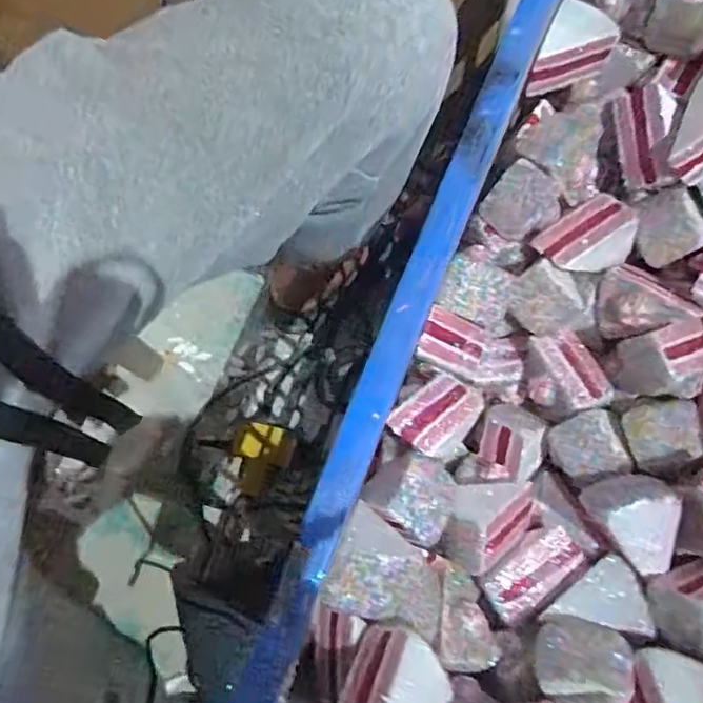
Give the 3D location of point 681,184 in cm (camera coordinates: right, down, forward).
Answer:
(30.7, -15.5, 57.5)

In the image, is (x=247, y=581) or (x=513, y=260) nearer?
(x=513, y=260)

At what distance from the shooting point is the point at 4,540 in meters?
0.388

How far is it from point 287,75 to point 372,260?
48.2cm

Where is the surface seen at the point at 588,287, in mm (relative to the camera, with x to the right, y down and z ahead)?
(232, -62, 605)

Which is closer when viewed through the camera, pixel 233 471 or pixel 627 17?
pixel 627 17

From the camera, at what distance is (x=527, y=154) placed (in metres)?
0.584

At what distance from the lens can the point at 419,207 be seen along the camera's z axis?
2.701 feet

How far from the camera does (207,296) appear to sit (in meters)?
0.840

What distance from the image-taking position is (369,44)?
1.081ft

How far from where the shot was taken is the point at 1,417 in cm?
39.6

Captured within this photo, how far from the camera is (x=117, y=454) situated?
78.9 cm

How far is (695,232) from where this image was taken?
56.9 cm

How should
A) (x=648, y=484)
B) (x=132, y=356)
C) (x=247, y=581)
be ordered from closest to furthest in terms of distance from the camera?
(x=648, y=484) → (x=247, y=581) → (x=132, y=356)

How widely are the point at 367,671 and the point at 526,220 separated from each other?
41.8 cm

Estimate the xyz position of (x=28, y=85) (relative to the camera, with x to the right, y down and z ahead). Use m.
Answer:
(-0.195, -0.161, 0.369)

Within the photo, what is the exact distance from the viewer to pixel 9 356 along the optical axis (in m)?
0.399

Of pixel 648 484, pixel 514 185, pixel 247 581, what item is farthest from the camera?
pixel 247 581

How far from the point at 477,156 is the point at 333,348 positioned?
42.7 centimetres

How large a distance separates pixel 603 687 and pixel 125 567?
1.822 feet

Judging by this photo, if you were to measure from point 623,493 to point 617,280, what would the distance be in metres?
0.206

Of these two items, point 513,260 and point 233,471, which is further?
point 233,471

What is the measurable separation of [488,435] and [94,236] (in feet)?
1.272
